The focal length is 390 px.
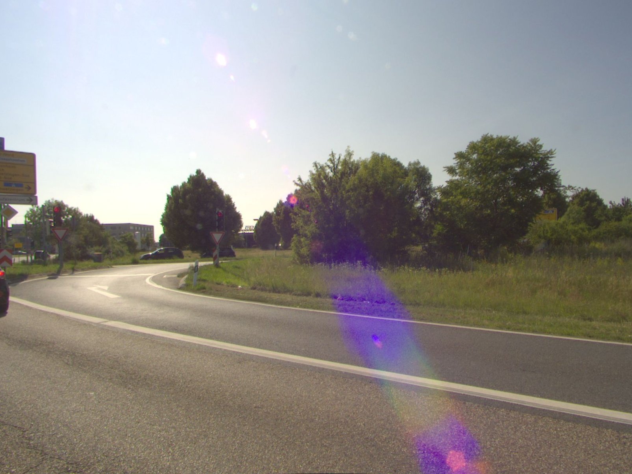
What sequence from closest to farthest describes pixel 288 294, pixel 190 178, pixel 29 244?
pixel 288 294, pixel 190 178, pixel 29 244

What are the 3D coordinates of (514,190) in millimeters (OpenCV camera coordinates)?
(16779, -3767, 32221)

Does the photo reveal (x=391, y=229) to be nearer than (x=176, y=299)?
No

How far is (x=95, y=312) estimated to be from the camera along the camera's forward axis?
9.20m

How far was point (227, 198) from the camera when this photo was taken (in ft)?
163

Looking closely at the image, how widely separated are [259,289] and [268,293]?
1028 millimetres

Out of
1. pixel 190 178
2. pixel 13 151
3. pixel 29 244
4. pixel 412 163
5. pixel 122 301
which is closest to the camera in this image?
pixel 122 301

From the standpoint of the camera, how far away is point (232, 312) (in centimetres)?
905

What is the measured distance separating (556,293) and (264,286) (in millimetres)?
9109

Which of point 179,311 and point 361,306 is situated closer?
point 179,311

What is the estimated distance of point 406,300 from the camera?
34.6ft

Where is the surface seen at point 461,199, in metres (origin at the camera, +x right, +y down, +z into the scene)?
(12.45, -3.07, 32.74)

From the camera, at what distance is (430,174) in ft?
101

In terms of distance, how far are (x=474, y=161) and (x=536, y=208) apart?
5792 mm

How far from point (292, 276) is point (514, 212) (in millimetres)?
20251

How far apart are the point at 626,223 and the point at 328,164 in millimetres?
41870

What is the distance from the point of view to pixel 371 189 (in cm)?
2240

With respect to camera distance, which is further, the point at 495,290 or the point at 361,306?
the point at 495,290

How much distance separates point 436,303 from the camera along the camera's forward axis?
1002cm

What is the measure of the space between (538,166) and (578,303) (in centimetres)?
2371

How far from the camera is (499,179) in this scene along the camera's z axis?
2724cm

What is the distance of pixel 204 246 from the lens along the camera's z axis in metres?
49.3

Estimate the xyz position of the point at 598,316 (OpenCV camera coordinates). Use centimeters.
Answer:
(614, 167, 822)
